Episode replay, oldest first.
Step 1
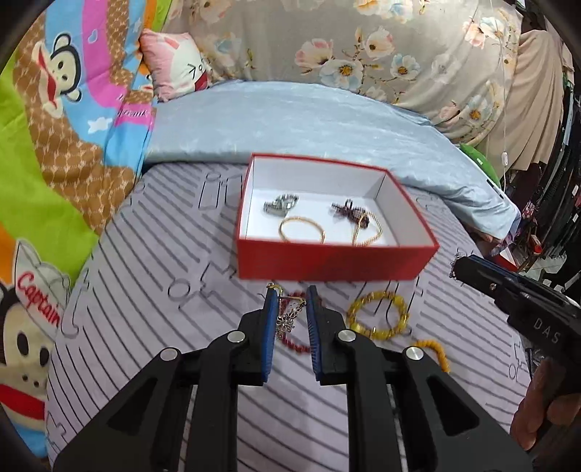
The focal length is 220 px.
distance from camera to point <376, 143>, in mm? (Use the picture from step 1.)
approximately 529mm
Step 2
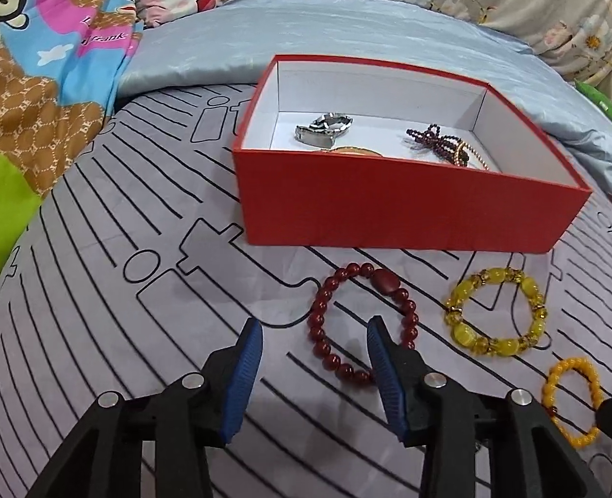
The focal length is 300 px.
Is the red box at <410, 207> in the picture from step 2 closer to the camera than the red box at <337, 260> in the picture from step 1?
yes
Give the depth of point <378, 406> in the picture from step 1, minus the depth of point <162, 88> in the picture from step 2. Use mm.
-294mm
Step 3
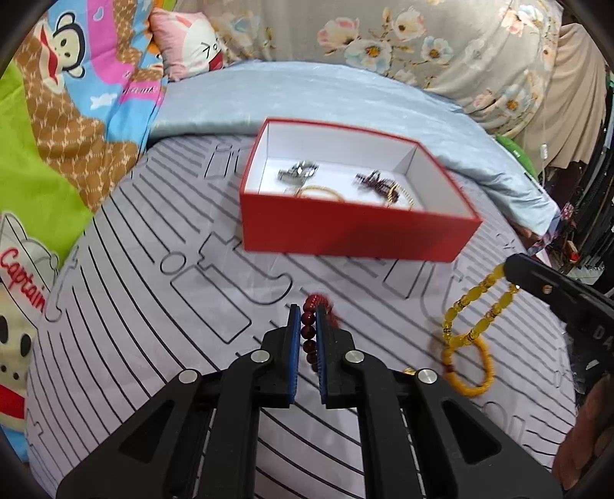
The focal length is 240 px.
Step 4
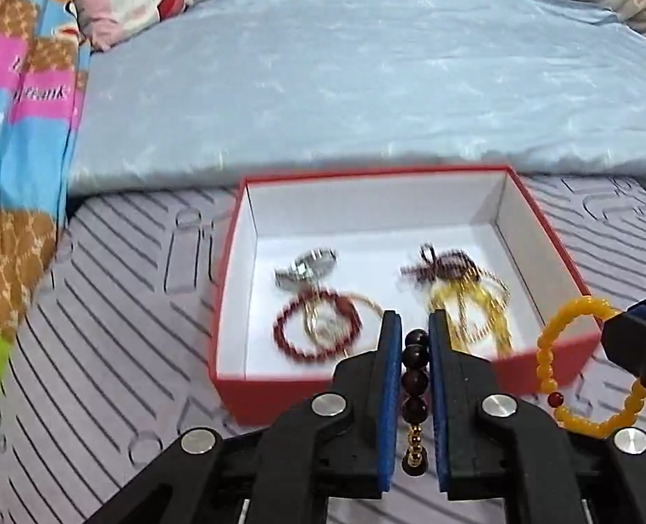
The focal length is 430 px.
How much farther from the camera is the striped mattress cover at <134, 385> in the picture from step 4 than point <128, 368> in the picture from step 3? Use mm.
159mm
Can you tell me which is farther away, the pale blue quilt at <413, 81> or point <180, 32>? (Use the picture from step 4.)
point <180, 32>
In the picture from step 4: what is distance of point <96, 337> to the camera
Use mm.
approximately 310mm
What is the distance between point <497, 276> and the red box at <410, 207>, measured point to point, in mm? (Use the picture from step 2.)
approximately 79mm
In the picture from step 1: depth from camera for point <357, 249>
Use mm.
approximately 208mm
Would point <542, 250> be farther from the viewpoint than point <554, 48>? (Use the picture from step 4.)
no
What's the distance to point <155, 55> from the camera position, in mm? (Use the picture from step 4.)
approximately 659mm
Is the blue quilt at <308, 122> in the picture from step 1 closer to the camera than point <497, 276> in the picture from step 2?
no
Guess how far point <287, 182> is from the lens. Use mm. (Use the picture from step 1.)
approximately 358mm
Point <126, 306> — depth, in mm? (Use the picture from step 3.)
approximately 153mm
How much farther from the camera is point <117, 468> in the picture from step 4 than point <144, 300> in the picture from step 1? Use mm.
42mm
